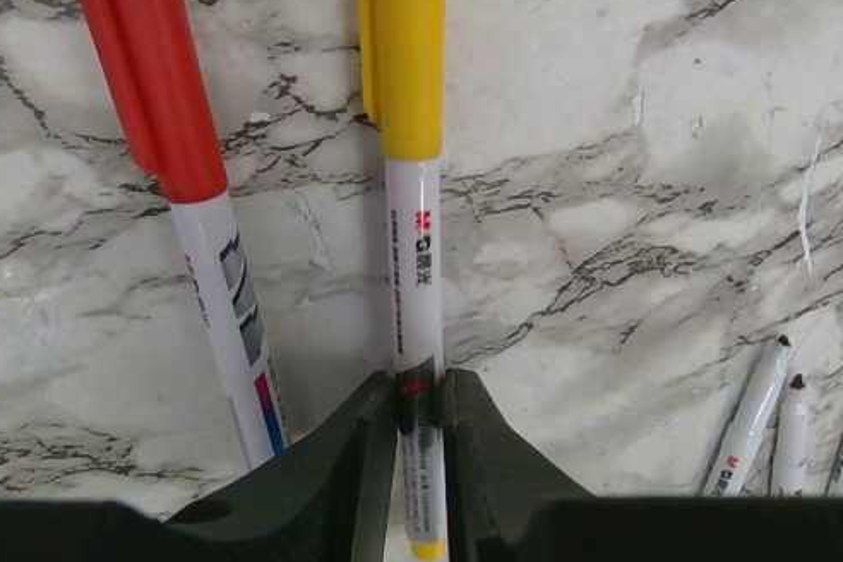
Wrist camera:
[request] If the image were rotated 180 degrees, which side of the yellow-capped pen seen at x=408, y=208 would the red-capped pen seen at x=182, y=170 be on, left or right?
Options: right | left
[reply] right
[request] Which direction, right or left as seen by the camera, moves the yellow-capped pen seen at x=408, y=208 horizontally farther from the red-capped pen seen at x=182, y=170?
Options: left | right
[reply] right
